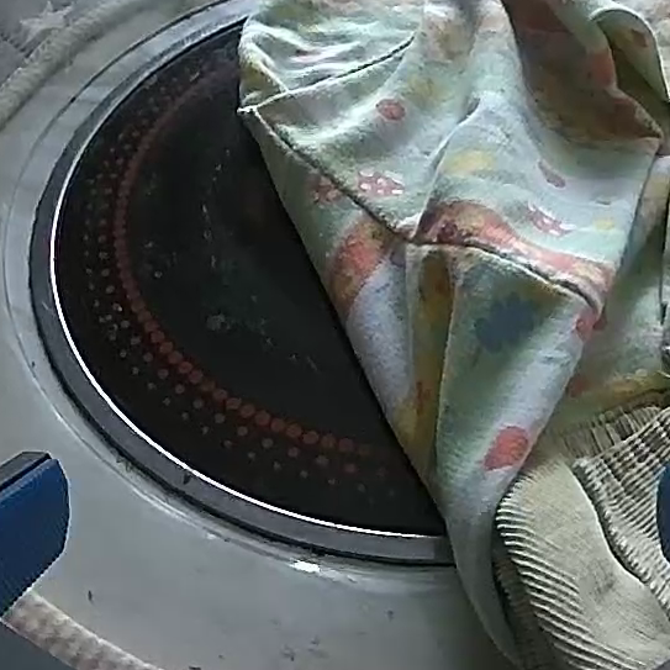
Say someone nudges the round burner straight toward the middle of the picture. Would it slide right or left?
right
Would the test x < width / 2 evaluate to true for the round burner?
yes
